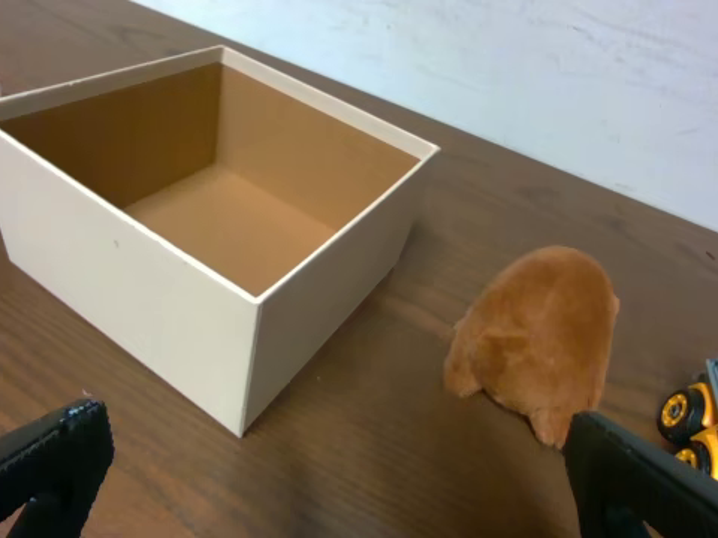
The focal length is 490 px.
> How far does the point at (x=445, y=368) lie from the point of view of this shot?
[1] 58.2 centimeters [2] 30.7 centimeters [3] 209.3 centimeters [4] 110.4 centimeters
2
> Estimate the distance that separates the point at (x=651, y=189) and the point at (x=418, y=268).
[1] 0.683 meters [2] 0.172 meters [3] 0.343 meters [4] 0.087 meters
3
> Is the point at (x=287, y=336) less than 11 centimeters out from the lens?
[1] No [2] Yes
1
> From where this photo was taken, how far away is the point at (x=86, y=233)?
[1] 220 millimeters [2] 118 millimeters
1
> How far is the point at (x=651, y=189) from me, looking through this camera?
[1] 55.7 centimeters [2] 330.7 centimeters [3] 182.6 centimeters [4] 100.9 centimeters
1
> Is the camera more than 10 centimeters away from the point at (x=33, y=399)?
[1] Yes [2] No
1
